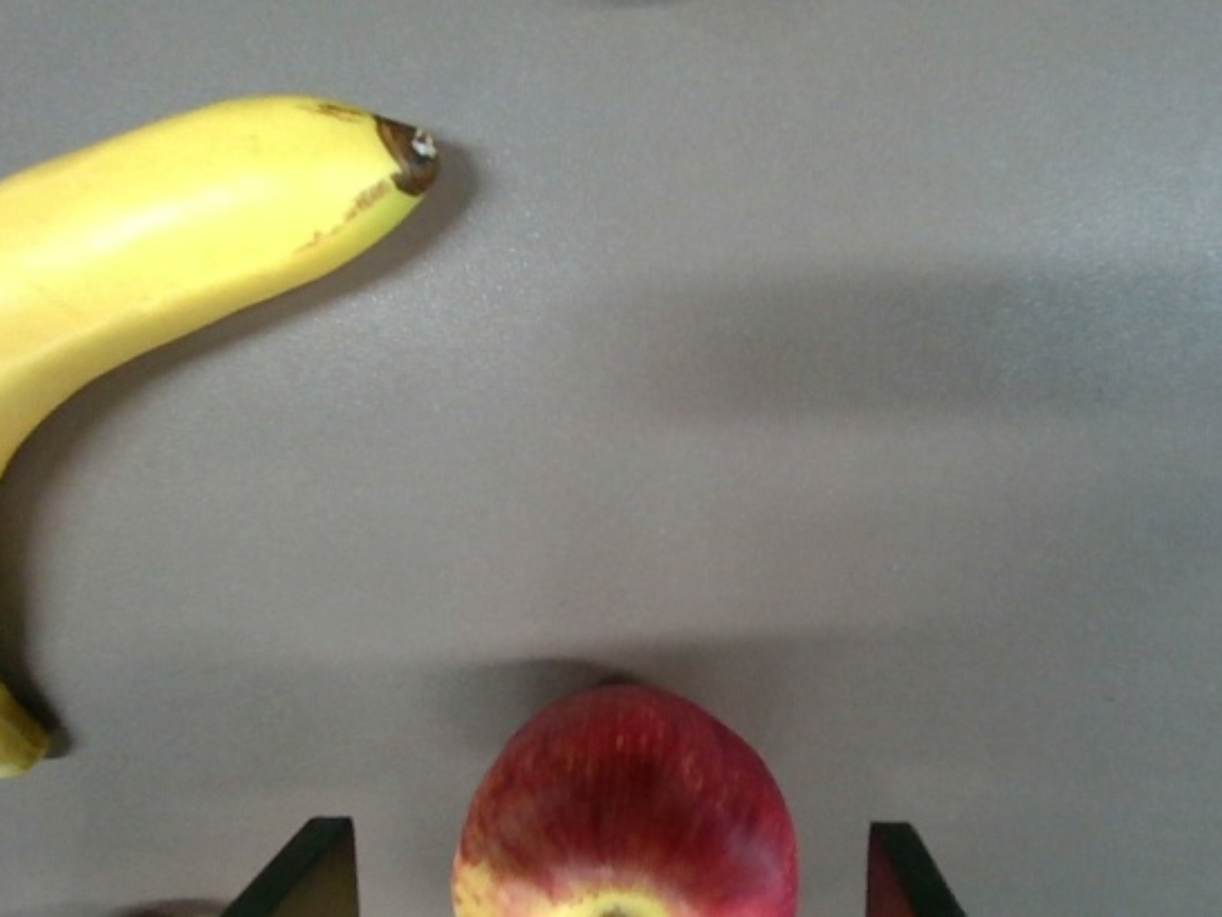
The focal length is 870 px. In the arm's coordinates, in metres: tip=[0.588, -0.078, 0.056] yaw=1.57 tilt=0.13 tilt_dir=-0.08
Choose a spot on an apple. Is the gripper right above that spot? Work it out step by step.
Apple: at (626, 862)
Going straight down, the gripper lands at: (612, 866)
Error right in the image ~ 0.003 m
Error up in the image ~ 0.001 m
Image right, in the arm's axes = (cos(yaw), sin(yaw)) = (cos(1.57), sin(1.57)) = (0.001, 1.000)
Image up, in the arm's axes = (-sin(yaw), cos(yaw)) = (-1.000, 0.001)
Move = error right * image right + error up * image up = 0.003 * (0.001, 1.000) + 0.001 * (-1.000, 0.001) = (-0.001, 0.003) m
Target = tip + move = (0.588, -0.078) + (-0.001, 0.003) = (0.587, -0.075) m
Length of the move = sqrt((-0.001)**2 + 0.003**2) = 0.003 m
Lined up (within 0.02 m)? 0.003 < 0.02, so yes
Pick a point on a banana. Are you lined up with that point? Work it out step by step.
Banana: at (110, 285)
Going straight down, the gripper lands at: (612, 866)
Error right in the image ~ -0.096 m
Error up in the image ~ 0.111 m
Image right, in the arm's axes = (cos(yaw), sin(yaw)) = (cos(1.57), sin(1.57)) = (0.001, 1.000)
Image up, in the arm's axes = (-sin(yaw), cos(yaw)) = (-1.000, 0.001)
Move = error right * image right + error up * image up = -0.096 * (0.001, 1.000) + 0.111 * (-1.000, 0.001) = (-0.111, -0.096) m
Target = tip + move = (0.588, -0.078) + (-0.111, -0.096) = (0.477, -0.174) m
Length of the move = sqrt((-0.111)**2 + (-0.096)**2) = 0.147 m
Lined up (within 0.02 m)? 0.147 >= 0.02, so no
